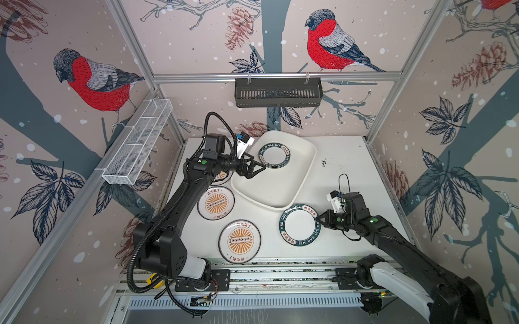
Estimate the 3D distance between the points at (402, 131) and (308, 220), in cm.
63.7
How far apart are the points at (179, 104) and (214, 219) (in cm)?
65.0
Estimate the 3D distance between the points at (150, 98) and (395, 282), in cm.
115.2
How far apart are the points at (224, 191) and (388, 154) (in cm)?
92.5
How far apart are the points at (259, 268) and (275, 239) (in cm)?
12.7
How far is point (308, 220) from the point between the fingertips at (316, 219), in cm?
3.2
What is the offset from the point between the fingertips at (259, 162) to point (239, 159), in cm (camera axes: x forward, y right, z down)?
-7.7, -6.8, -1.3
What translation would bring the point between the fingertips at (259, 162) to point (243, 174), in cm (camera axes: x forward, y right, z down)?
-8.0, -5.3, 4.2
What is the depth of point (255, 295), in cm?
72.0
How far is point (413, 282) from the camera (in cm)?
53.5
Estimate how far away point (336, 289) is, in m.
0.737
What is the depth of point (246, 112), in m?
1.142
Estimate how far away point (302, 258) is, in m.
0.815
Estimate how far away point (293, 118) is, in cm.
118.3
